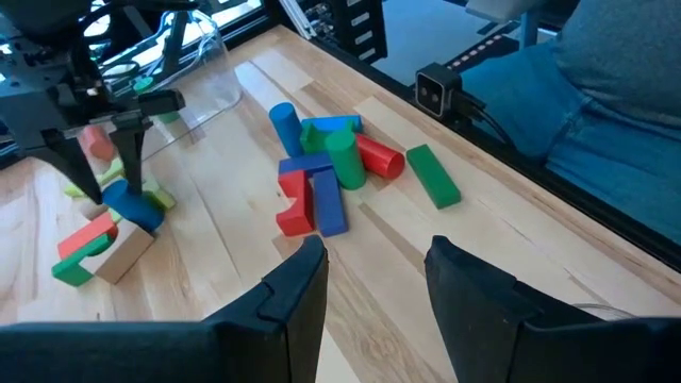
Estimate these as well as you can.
The gap from the gripper tips to the green bar at (443, 192) is around 228 mm.
Right now, the red block at (296, 218) is 222 mm from the gripper tips.
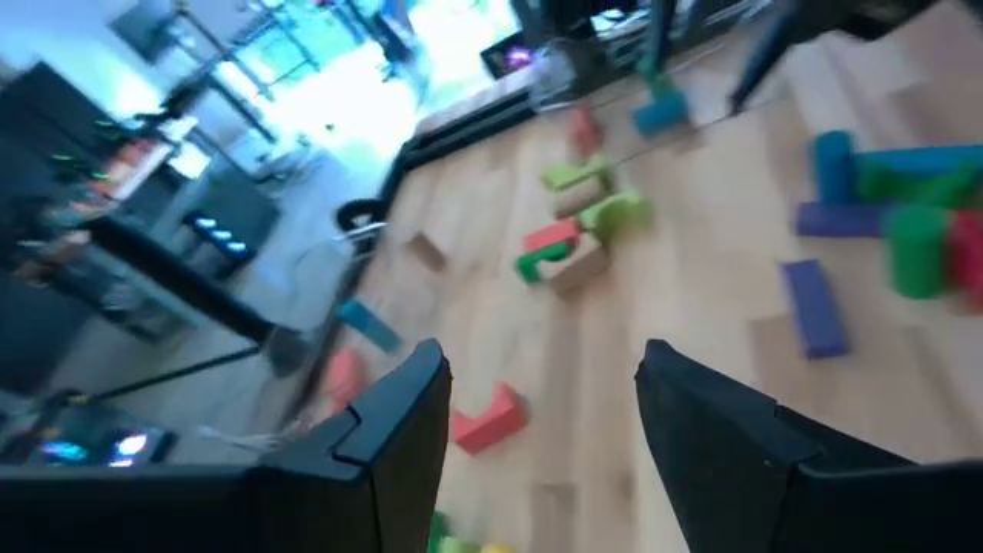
The gap from the gripper tips to the blue block at (824, 340) is around 294 mm.
Right now, the red block at (561, 231) is 407 mm from the gripper tips.
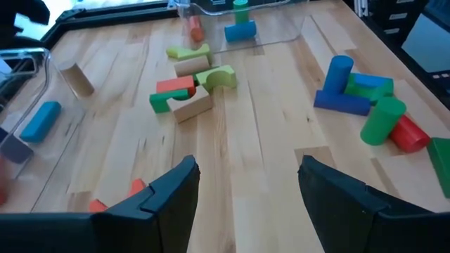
The gap from the gripper tips to the light-green cylinder at (387, 112) is around 226 mm.
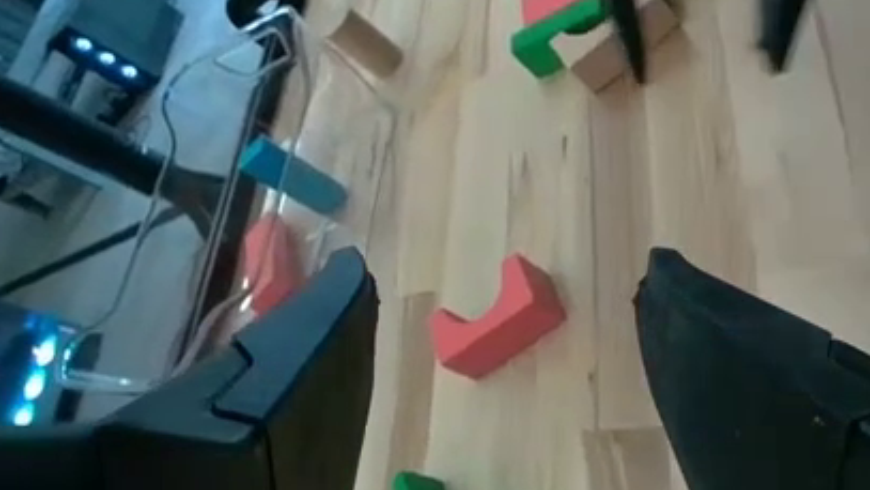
The gap from the gripper tips to the blue block at (308, 185) is around 397 mm.
